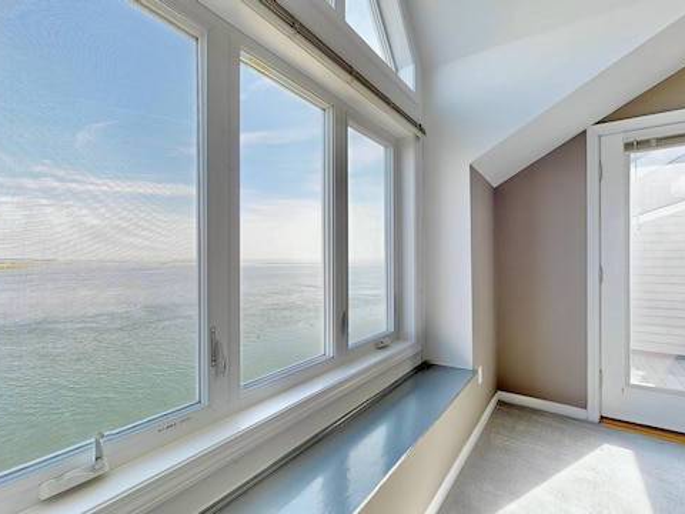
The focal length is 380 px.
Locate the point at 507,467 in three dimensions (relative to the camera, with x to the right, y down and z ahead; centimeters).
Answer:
(89, 115, 210)

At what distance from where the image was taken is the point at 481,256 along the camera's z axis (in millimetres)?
2660

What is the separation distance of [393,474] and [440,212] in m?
1.60

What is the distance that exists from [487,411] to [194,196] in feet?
8.39

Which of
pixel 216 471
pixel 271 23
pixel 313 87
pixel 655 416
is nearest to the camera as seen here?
pixel 216 471

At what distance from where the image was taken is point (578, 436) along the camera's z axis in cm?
249

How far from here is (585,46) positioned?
6.80ft

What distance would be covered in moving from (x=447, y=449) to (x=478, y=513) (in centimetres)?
28

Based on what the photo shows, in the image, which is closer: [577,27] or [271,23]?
[271,23]

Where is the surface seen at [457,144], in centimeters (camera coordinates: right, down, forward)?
(71, -70, 238)

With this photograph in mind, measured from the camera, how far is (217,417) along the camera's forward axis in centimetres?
114

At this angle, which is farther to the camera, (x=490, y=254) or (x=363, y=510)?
(x=490, y=254)

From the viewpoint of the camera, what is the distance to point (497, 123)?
2.26 meters

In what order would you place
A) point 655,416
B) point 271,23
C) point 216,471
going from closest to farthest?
1. point 216,471
2. point 271,23
3. point 655,416

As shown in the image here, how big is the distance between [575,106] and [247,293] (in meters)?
2.25

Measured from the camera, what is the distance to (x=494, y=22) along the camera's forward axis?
7.18 feet

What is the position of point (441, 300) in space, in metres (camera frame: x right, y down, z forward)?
(0.63, 0.28, 2.45)

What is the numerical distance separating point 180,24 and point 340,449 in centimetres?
149

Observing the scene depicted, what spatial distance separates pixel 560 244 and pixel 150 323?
2.87 metres

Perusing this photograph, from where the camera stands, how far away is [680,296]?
2.53m

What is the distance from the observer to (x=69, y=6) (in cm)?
82

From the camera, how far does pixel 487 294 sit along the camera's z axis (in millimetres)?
2790

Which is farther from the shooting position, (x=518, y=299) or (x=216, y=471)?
(x=518, y=299)
